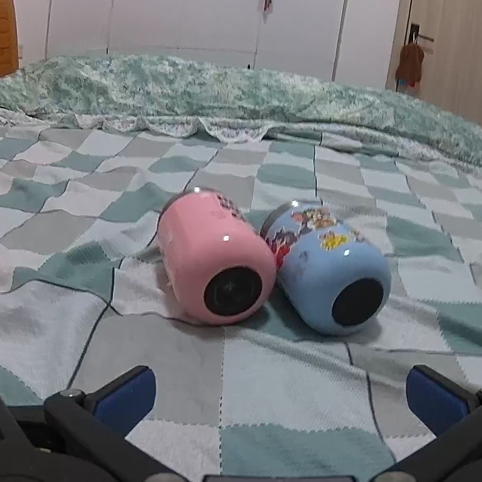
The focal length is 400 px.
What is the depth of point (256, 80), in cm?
102.9
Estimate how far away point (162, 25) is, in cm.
180.8
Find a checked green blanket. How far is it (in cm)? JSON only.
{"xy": [19, 235], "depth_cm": 39.2}
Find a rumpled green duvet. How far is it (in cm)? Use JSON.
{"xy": [230, 94], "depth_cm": 100.4}
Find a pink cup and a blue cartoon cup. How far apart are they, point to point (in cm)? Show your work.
Pink cup: pixel (215, 263), depth ≈ 28.3 cm
Blue cartoon cup: pixel (329, 279), depth ≈ 29.0 cm
Offset in the image plane ≈ 8.4 cm
Depth offset = 29.0 - 28.3 = 0.7 cm
Total distance = sqrt(offset in the image plane^2 + depth offset^2) = sqrt(8.4^2 + 0.7^2) = 8.4 cm
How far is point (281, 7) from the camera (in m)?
1.790
